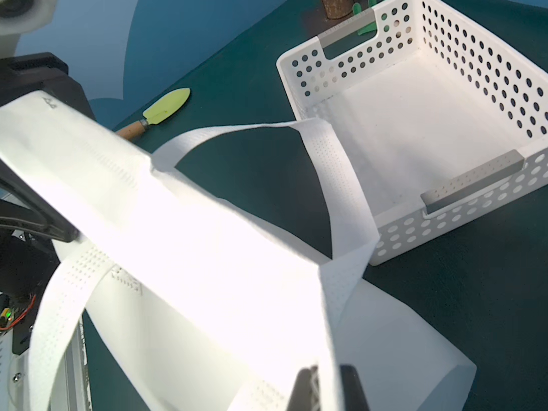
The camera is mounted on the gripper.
The estimated depth of point (408, 55) from the camera is 48 cm.
The camera is separated from point (30, 98) by 18 cm.
The distance between the lens and point (317, 159) is 20 cm.
The distance from point (158, 61) to point (1, 382) is 58 cm.
The depth at point (1, 382) is 46 cm.
